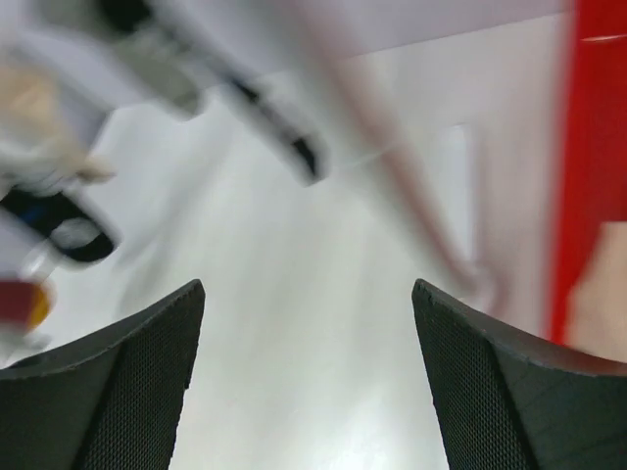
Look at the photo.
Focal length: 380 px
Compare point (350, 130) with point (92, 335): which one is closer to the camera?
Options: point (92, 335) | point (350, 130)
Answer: point (92, 335)
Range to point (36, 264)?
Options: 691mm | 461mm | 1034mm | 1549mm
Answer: 691mm
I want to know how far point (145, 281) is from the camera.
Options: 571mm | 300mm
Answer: 571mm
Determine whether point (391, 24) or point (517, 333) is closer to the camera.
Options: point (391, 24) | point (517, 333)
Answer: point (517, 333)
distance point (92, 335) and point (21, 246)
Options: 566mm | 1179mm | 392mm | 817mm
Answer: 817mm
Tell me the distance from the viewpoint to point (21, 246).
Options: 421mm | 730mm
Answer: 730mm
